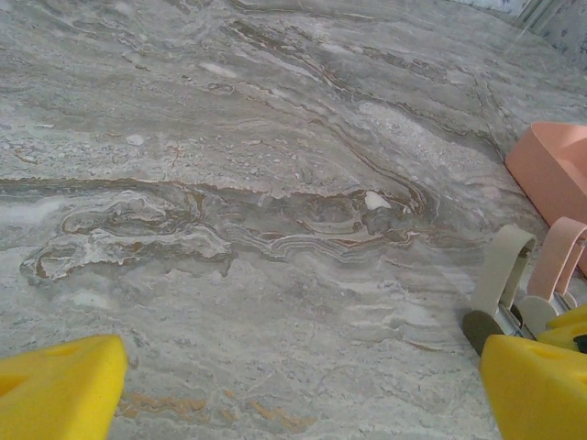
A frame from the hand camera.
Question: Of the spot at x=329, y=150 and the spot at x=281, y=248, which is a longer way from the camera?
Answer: spot at x=329, y=150

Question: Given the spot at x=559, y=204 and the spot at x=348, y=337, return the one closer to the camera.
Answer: spot at x=348, y=337

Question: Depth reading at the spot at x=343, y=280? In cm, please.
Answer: 23.0

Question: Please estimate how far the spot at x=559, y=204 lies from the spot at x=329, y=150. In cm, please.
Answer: 21.2

